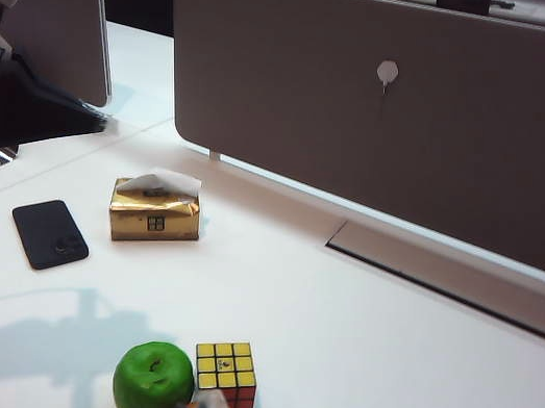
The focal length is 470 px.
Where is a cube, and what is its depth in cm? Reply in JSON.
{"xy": [224, 364], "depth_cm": 47.8}
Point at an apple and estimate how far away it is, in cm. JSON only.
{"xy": [152, 380], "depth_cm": 44.2}
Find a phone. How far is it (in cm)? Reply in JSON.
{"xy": [52, 239], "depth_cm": 70.1}
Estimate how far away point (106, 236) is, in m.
0.736
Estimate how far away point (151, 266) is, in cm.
68.5
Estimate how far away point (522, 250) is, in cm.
72.2
